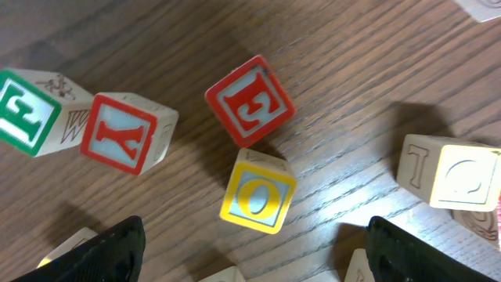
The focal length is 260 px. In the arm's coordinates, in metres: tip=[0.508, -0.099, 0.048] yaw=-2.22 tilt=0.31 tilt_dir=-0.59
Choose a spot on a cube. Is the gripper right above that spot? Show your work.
Cube: at (261, 186)
Spot straight below the gripper: (251, 207)
Error right in the picture ≈ 0.005 m
Error up in the picture ≈ 0.010 m
Picture right, in the arm's axes = (cos(yaw), sin(yaw)) = (cos(-2.22), sin(-2.22)) = (-0.605, -0.797)
Picture up, in the arm's axes = (-sin(yaw), cos(yaw)) = (0.797, -0.605)
Move = error right × picture right + error up × picture up = 0.005 × (-0.605, -0.797) + 0.010 × (0.797, -0.605) = (0.005, -0.010) m
Target = tip + move = (0.508, -0.099) + (0.005, -0.010) = (0.513, -0.109) m
Length of the move = √(0.005² + (-0.010)²) = 0.011 m
Lined up (within 0.02 m)? 0.011 < 0.02, so yes
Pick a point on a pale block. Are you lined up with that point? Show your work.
Pale block: at (449, 172)
Spot straight below the gripper: (251, 207)
Error right in the picture ≈ 0.090 m
Error up in the picture ≈ 0.017 m
Picture right, in the arm's axes = (cos(yaw), sin(yaw)) = (cos(-2.22), sin(-2.22)) = (-0.605, -0.797)
Picture up, in the arm's axes = (-sin(yaw), cos(yaw)) = (0.797, -0.605)
Move = error right × picture right + error up × picture up = 0.090 × (-0.605, -0.797) + 0.017 × (0.797, -0.605) = (-0.041, -0.082) m
Target = tip + move = (0.508, -0.099) + (-0.041, -0.082) = (0.467, -0.181) m
Length of the move = √((-0.041)² + (-0.082)²) = 0.092 m
Lined up (within 0.02 m)? 0.092 ≥ 0.02, so no
